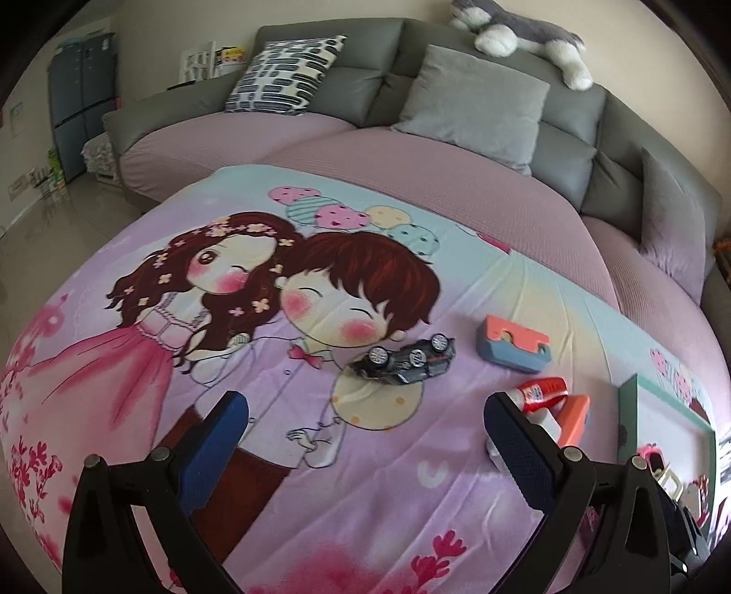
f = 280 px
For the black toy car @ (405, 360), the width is 24 millimetres.
